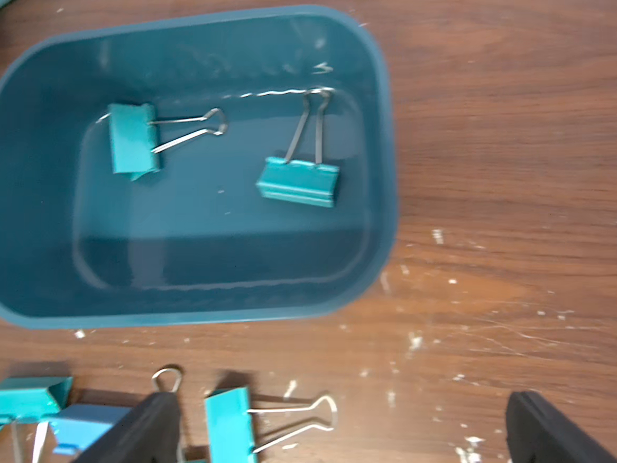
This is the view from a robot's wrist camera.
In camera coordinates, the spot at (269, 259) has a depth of 10.2in.
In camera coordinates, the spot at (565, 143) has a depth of 9.7in.
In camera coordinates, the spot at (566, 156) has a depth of 9.7in.
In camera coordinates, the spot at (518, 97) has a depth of 10.1in.
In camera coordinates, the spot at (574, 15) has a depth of 10.2in.
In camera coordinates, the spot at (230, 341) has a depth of 10.1in.
